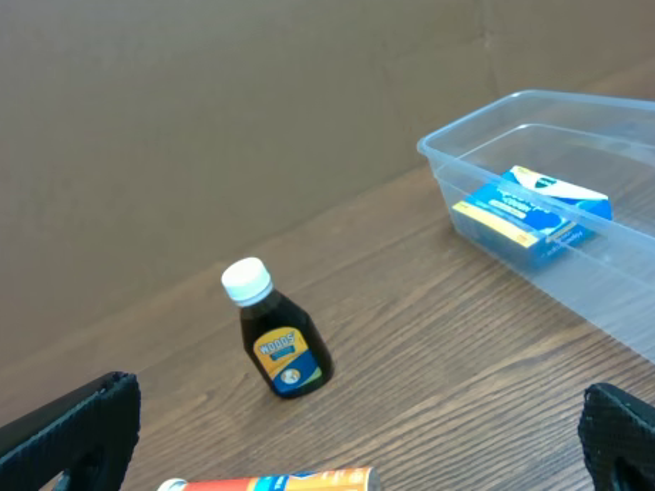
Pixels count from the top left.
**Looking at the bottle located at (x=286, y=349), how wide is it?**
Probably around 4.8 cm.

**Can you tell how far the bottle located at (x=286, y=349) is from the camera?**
It's 32.6 cm away.

